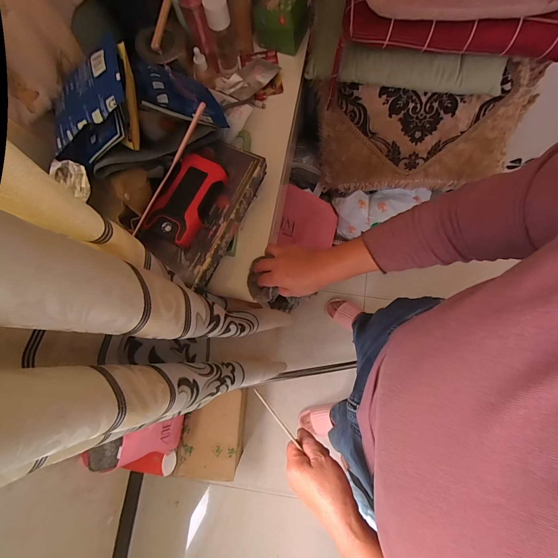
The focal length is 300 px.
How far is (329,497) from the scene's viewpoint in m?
0.325

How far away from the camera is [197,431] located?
99.2 cm

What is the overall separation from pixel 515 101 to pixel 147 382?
2.880 ft

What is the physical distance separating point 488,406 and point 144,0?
80.9 centimetres

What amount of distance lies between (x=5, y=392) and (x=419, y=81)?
29.36 inches

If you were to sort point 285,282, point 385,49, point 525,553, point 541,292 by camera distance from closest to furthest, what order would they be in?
point 525,553 → point 541,292 → point 285,282 → point 385,49

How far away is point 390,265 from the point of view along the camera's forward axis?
42.1cm

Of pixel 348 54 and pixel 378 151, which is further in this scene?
pixel 378 151

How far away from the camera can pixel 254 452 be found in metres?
1.197

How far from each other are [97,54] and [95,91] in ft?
0.171

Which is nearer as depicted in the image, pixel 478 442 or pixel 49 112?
pixel 478 442

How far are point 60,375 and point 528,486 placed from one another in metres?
0.281

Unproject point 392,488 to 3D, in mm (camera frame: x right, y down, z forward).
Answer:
(73, 135, 193)

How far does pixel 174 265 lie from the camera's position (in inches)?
19.44

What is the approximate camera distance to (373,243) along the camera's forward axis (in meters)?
0.415

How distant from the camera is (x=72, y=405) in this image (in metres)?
0.201

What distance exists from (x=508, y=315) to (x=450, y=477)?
96mm

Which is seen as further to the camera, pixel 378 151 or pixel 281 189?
pixel 281 189

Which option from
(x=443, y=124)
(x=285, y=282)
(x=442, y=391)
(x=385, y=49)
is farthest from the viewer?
(x=443, y=124)

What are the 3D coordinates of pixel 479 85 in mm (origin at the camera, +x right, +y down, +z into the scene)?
(387, -374, 580)

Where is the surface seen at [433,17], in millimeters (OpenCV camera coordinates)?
(245, -415, 476)

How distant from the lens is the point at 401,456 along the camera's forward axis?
0.634ft

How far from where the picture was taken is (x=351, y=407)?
0.414 metres
